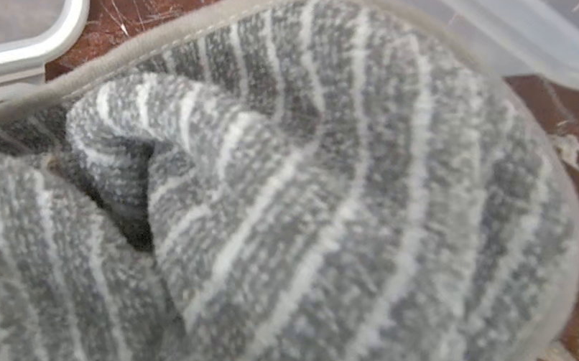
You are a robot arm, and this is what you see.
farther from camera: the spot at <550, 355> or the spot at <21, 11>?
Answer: The spot at <550, 355>
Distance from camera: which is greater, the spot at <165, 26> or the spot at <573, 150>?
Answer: The spot at <573, 150>
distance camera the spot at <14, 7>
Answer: 0.151 meters
